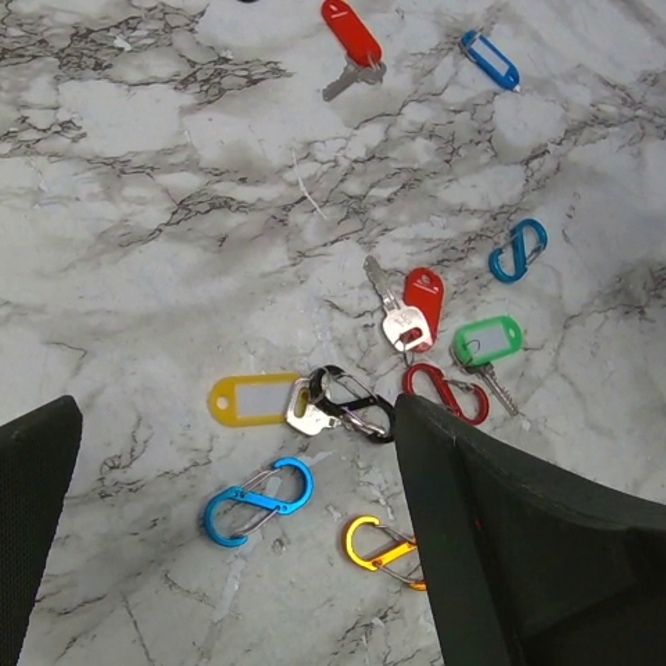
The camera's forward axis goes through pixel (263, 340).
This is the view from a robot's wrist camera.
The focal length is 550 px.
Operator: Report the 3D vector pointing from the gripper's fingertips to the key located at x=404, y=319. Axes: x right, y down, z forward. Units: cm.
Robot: [8.0, -2.9, 13.2]
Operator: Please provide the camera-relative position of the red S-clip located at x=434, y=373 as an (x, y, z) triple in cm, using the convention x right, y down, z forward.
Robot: [8.8, 1.7, 27.8]
